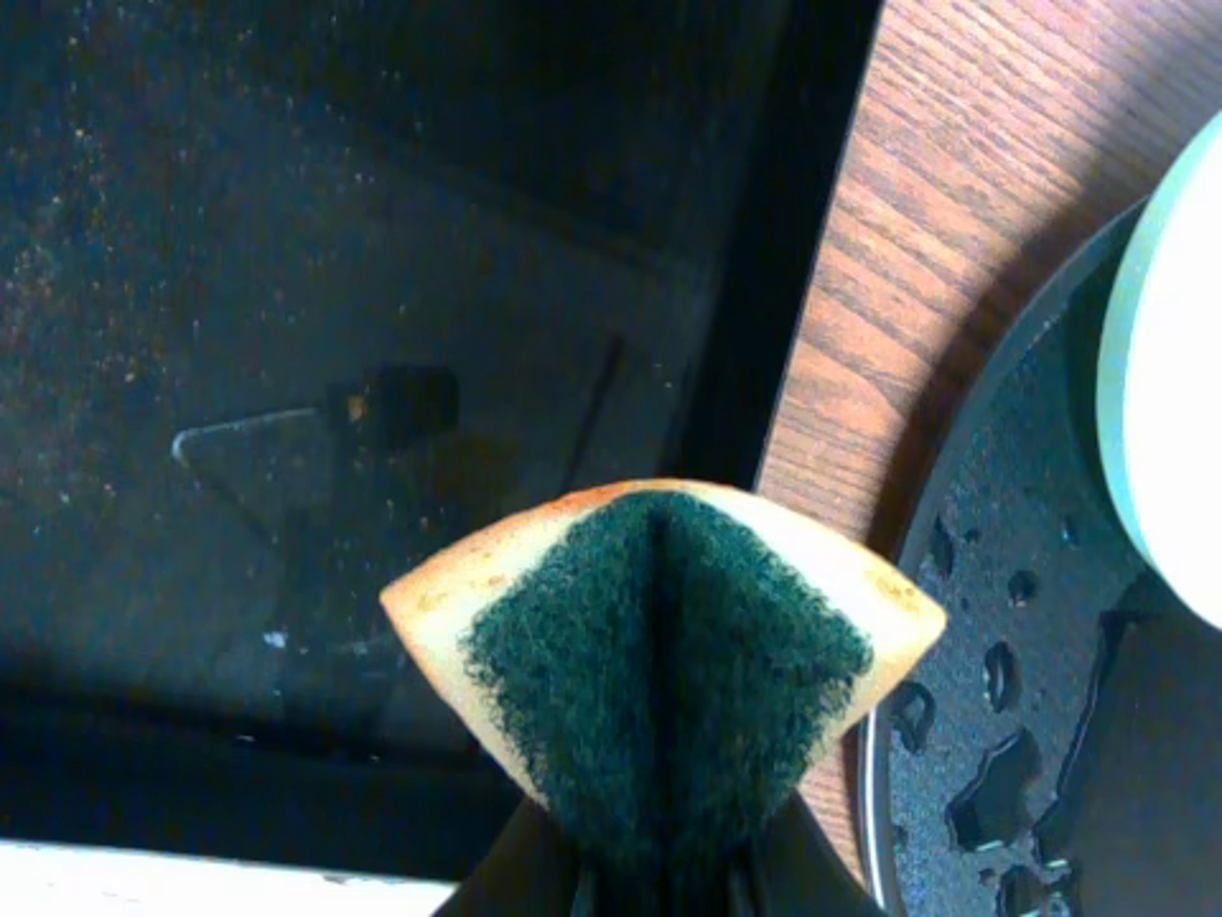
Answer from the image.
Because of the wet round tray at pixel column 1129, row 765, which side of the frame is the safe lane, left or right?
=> left
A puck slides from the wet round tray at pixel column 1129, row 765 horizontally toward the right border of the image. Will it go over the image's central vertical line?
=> no
